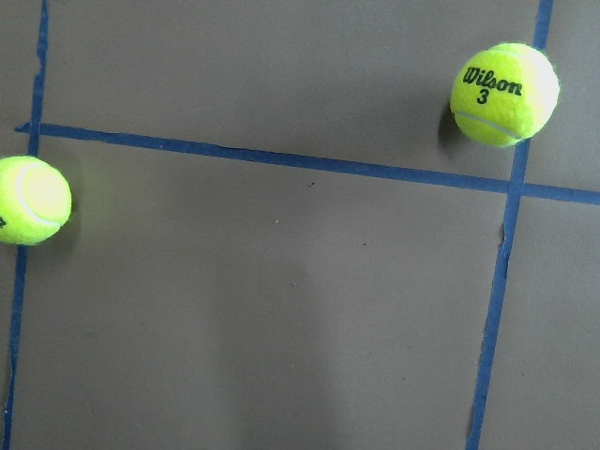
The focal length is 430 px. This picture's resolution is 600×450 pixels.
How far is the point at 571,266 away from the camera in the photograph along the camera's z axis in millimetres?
339

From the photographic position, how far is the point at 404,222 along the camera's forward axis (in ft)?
1.15

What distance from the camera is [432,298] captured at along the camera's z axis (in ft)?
1.15

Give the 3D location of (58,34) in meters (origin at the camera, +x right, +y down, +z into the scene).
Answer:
(-0.205, -0.160, 0.366)

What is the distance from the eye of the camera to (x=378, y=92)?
34.5 centimetres

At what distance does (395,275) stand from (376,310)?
0.109ft

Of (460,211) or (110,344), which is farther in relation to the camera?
(110,344)

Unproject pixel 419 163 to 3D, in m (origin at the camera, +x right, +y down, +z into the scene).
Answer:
(0.094, -0.048, 0.345)

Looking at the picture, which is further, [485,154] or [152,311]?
[152,311]

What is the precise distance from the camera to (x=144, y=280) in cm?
37.1

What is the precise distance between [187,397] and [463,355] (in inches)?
9.24

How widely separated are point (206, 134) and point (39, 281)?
197 mm

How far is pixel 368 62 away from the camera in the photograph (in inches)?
13.56

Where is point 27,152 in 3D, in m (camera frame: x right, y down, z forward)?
(-0.237, -0.062, 0.374)

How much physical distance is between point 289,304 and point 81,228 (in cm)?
19.1

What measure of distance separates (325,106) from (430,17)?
106mm

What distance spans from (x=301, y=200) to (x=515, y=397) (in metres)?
0.23

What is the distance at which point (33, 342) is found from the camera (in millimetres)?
384

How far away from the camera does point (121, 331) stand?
1.232 ft

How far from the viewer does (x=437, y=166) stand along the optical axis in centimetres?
34.4
